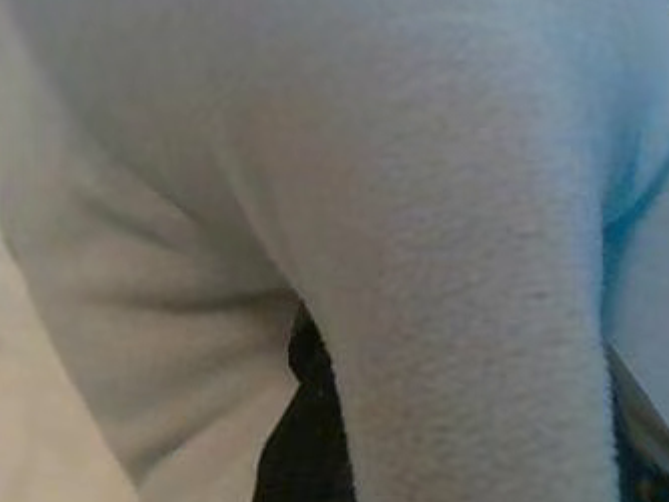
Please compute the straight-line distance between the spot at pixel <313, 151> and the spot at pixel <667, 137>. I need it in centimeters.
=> About 6.9 cm.
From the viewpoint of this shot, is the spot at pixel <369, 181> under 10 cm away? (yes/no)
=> Yes
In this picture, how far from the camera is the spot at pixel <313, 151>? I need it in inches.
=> The spot at pixel <313, 151> sits about 2.8 in away.
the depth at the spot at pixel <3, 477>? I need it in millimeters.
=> Somewhere near 303 mm.
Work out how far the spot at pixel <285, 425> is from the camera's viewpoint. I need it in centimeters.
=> Looks like 6.7 cm.
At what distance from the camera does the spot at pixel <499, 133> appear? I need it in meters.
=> Around 0.063 m.
